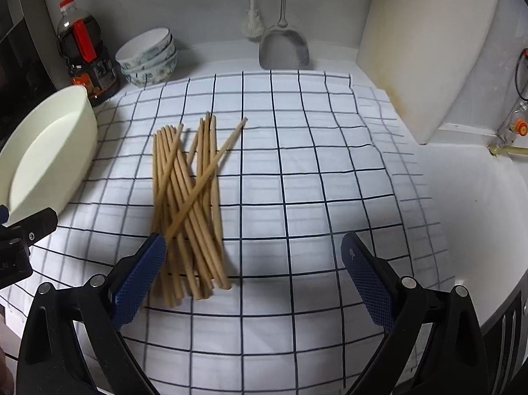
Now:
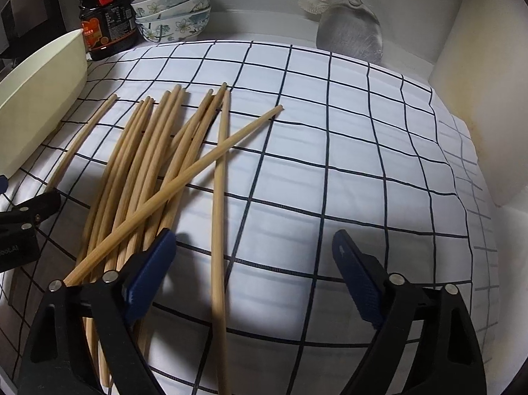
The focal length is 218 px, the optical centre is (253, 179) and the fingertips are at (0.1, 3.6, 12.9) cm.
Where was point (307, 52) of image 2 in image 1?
[254, 75]
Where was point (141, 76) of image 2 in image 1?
[143, 116]
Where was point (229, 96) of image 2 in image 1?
[214, 119]
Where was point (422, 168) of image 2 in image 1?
[342, 134]
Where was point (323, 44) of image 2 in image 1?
[264, 62]
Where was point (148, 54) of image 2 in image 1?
[141, 97]
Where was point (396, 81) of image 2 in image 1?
[320, 78]
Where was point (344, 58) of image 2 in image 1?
[280, 72]
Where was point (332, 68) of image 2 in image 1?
[273, 82]
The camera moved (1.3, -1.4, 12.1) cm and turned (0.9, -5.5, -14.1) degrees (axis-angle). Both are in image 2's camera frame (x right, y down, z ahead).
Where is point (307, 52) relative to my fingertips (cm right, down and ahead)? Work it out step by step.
Same point in image 1: (254, 75)
Lens distortion: too large to triangulate
Estimated depth ~ 21.6 cm
Right of the camera ~ 6.2 cm
Down from the camera ~ -14.8 cm
Offset = (right, down, depth) - fingertips = (6.2, -14.8, 21.6) - (0.1, 3.6, 12.9) = (6.1, -18.4, 8.7) cm
Between the fingers? no
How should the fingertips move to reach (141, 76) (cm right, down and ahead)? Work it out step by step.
Same point in image 1: (143, 116)
Lens distortion: too large to triangulate
Estimated depth ~ 21.6 cm
Right of the camera ~ -13.6 cm
Down from the camera ~ -12.4 cm
Offset = (right, down, depth) - fingertips = (-13.6, -12.4, 21.6) - (0.1, 3.6, 12.9) = (-13.7, -16.0, 8.7) cm
Between the fingers? no
